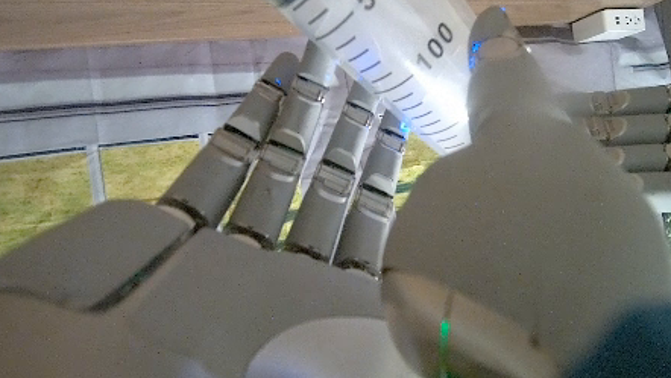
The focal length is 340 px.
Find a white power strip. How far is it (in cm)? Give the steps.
Location: (606, 25)
Edge pixels: (572, 28), (645, 21)
Size in the image = √((645 - 572)² + (28 - 21)²) = 73 px
Physical size ≈ 15.7 cm
Depth = focal length · physical size / size in the image = 340 · 15.7 / 73 = 73.1 cm
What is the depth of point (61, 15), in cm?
35.9
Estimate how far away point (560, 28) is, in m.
0.749
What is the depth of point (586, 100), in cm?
23.2
